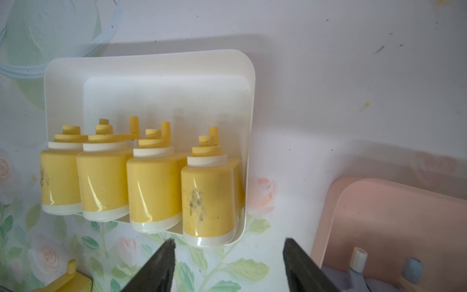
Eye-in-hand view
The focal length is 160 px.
Q1. In the wrist cam, what up/down offset separates the end effector's pointing axis from the white tray at pixel <193, 89>?
A1. Up 6.0 cm.

Q2. Determine the lateral and vertical displacement of the end effector required to align it with the yellow sharpener at pixel <72, 282> in the gripper frame.
A2. Left 25.6 cm, down 20.6 cm.

Q3. sideways offset the pink tray at pixel <401, 221> vs gripper
A3. Right 17.9 cm.

Q4. Find the left/right offset of the white tray at pixel <193, 89> relative to the tips of the gripper.
A4. Left 4.8 cm.

Q5. Would the gripper still be short of the yellow sharpener at pixel <72, 282> after advancing 10 cm in the direction it points? (Y/N)
A5. N.

